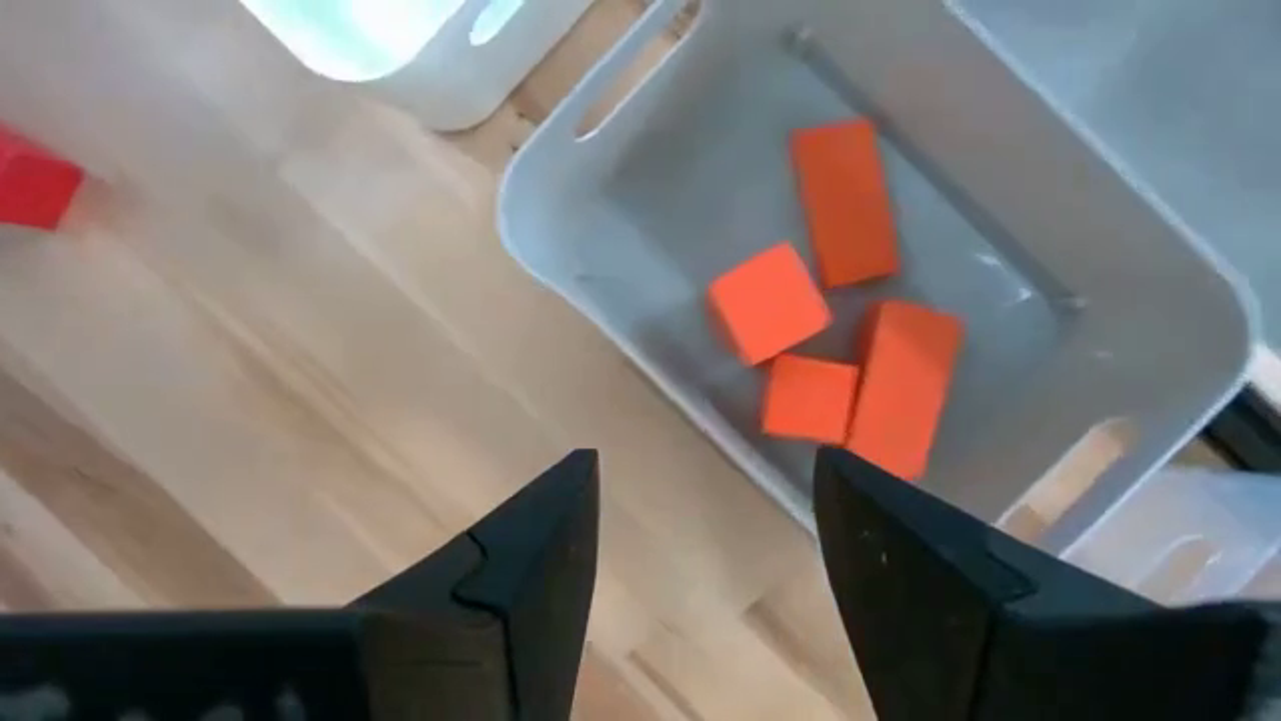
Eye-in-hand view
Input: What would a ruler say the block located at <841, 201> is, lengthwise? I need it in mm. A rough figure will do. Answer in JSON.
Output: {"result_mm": 60}
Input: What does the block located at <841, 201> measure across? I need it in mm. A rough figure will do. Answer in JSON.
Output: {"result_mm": 31}
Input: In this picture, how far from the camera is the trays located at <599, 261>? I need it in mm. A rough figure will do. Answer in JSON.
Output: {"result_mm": 264}
